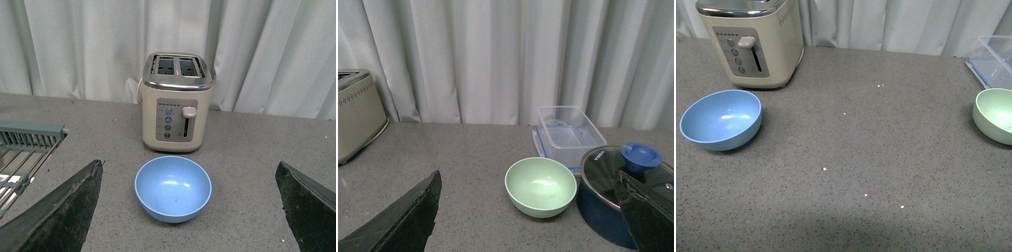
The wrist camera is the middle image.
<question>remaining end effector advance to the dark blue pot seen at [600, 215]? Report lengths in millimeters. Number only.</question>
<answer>145</answer>
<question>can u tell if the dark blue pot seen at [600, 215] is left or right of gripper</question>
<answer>right</answer>
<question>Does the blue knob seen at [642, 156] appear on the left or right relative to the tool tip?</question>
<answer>right</answer>
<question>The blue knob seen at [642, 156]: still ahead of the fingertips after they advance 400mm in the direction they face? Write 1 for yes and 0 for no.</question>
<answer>0</answer>
